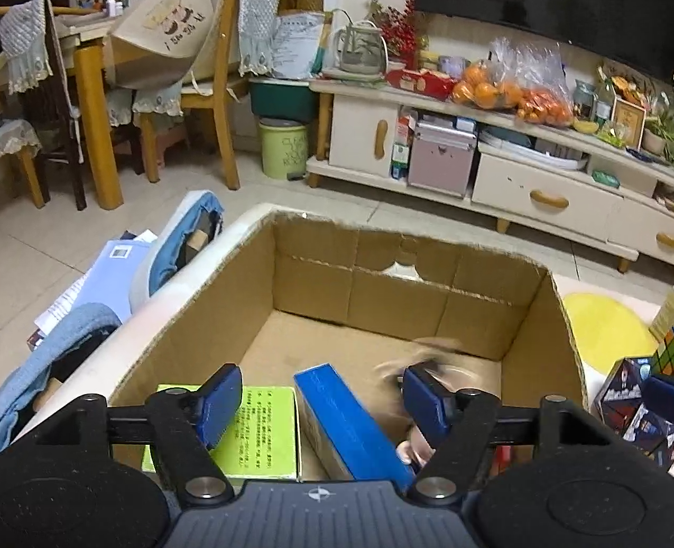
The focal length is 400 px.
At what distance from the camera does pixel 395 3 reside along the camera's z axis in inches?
49.39

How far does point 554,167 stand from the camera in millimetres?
1066

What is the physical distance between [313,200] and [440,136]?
54.4 cm

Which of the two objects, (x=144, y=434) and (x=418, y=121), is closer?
(x=144, y=434)

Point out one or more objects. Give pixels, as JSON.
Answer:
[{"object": "cardboard box", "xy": [398, 281]}]

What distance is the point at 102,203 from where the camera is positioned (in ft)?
4.609

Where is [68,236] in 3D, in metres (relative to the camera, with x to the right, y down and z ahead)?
(-0.999, -0.154, 1.237)

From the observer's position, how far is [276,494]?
58mm

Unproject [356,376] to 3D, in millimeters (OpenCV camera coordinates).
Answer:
(14, 74, 282)

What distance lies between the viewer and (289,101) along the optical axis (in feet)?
4.765

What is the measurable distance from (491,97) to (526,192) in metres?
0.312

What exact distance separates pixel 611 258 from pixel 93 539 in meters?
1.516

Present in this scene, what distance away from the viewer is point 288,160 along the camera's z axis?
1.575 m

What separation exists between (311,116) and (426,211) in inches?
22.78

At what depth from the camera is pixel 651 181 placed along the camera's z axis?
98.4 centimetres

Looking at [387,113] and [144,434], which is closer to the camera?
[144,434]

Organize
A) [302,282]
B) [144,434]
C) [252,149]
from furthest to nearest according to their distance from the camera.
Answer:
[252,149]
[302,282]
[144,434]

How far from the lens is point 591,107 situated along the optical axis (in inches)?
43.34
